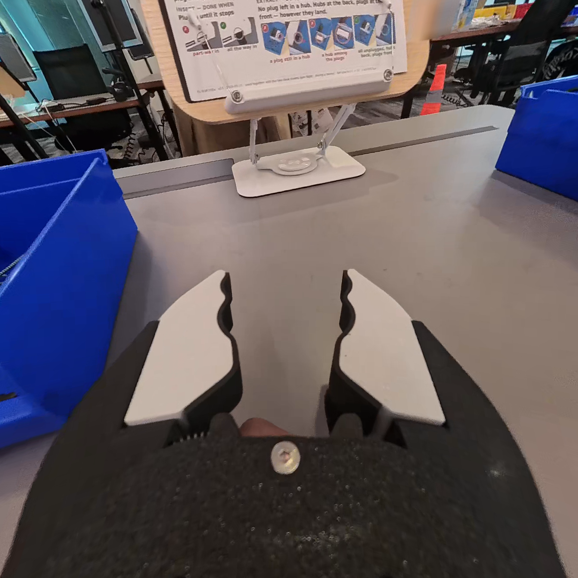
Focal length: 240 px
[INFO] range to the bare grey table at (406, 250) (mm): 273
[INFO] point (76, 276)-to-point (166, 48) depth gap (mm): 83
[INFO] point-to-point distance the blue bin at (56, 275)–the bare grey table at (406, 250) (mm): 312
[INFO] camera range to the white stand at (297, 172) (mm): 429
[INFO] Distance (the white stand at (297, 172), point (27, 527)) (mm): 464
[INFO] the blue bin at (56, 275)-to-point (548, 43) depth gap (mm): 1840
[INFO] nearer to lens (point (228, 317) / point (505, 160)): point (228, 317)
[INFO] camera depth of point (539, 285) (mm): 223
